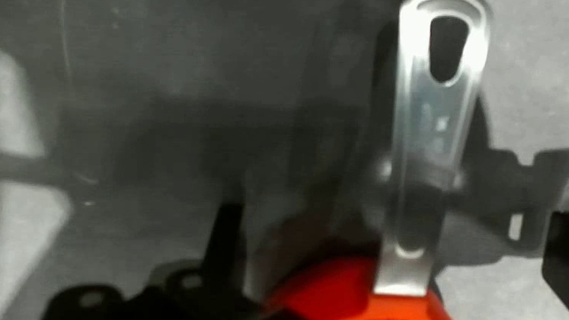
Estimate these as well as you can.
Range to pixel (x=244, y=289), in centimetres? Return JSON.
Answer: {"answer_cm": 16.9}
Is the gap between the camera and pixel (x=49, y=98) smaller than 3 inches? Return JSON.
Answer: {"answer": false}
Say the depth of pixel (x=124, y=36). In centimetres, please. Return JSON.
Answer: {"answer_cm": 14.1}
